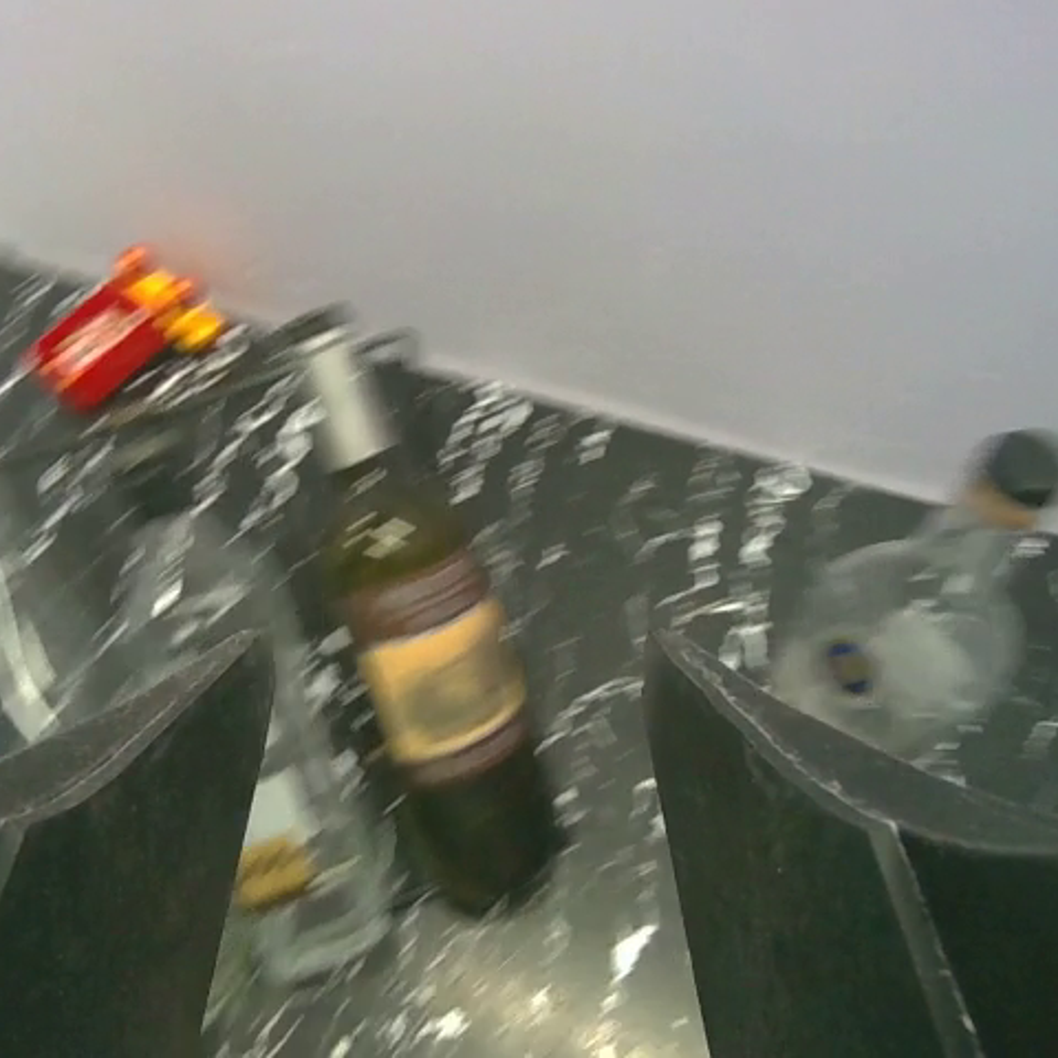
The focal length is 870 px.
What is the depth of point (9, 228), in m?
0.79
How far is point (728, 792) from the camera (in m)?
0.10
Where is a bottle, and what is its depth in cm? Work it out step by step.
Pixel: (411, 594)
Opposite edges: (332, 309), (505, 904)
Size in the image = √((505 - 332)² + (904 - 309)²) = 620 px
True size ≈ 29.6 cm
Depth = focal length · true size / size in the image = 870 · 29.6 / 620 = 41.5 cm
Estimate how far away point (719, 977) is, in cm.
10.6
